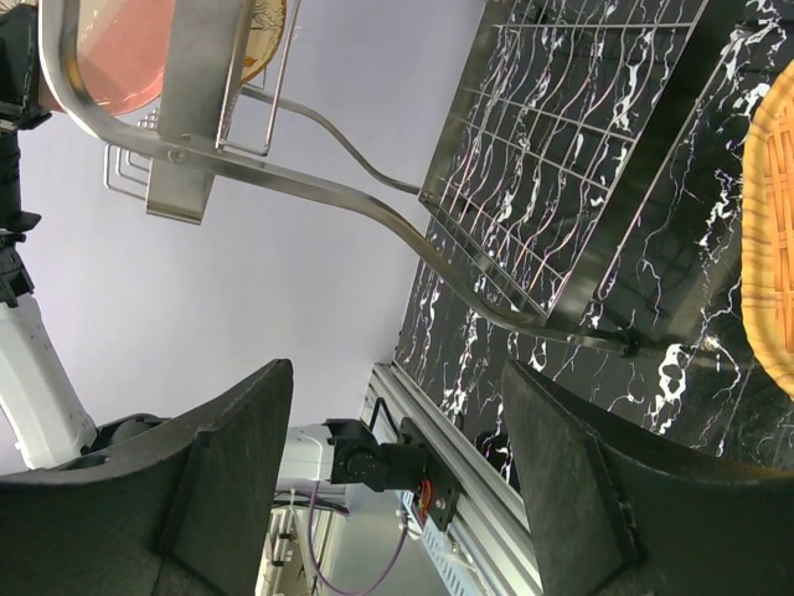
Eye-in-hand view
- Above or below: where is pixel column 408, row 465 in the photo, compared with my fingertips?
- below
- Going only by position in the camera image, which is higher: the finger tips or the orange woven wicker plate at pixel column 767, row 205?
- the orange woven wicker plate at pixel column 767, row 205
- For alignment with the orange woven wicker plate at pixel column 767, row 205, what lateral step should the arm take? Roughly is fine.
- right by 20 cm
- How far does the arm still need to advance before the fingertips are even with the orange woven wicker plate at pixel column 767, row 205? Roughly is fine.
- approximately 12 cm
